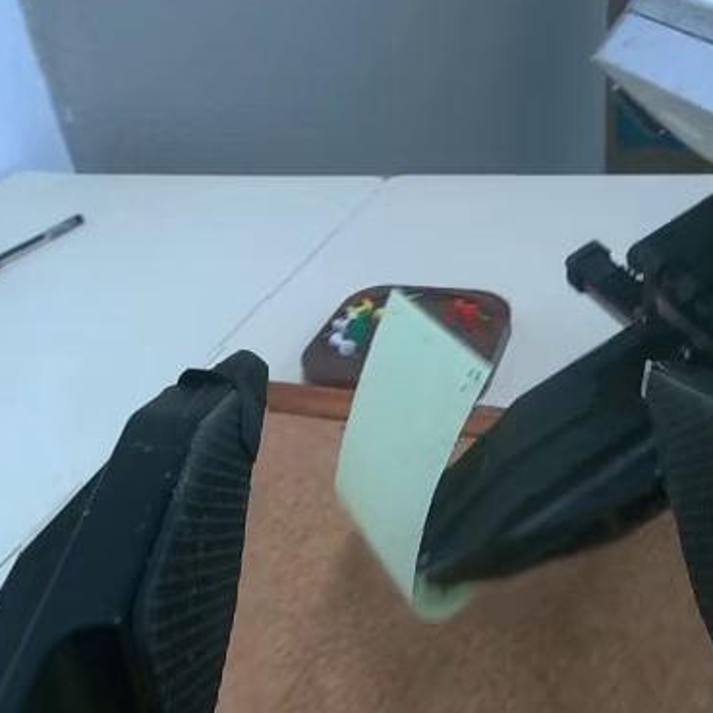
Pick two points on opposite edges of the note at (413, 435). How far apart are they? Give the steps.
True size ≈ 5.5 cm
Opposite edges: (399, 586), (425, 311)
Apparent size = √((425 − 399)² + (586 − 311)²) = 276 px
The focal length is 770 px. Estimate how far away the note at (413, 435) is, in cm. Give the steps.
Distance from the camera = focal length × true size ÷ apparent size = 770 × 5.5 ÷ 276 = 15.3 cm
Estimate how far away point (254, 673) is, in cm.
20.8
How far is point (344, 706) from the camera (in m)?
0.196
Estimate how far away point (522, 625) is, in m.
0.211
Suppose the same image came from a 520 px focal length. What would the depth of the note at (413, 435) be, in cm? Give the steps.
Distance from the camera = focal length × true size ÷ apparent size = 520 × 5.5 ÷ 276 = 10.4 cm
